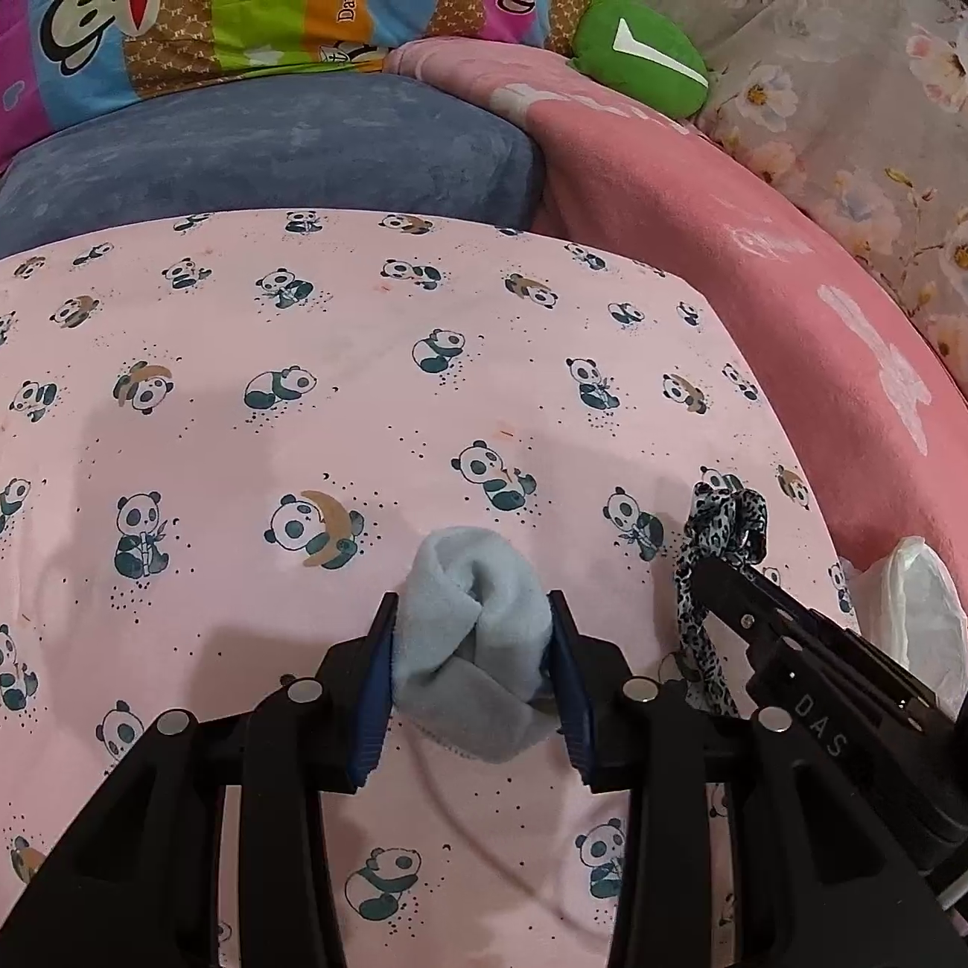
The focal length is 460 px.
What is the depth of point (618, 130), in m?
0.443
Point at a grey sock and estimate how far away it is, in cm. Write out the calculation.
Position in the image: (473, 625)
Edge pixels: (394, 651), (550, 640)
Span in the image = sqrt((550 - 394)^2 + (651 - 640)^2) = 156 px
Physical span ≈ 3.4 cm
Depth = focal length * physical span / span in the image = 460 * 3.4 / 156 = 10.0 cm
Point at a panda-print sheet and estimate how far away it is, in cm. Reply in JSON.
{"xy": [316, 357], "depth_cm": 19.6}
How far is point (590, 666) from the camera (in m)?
0.083
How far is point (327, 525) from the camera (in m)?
0.162
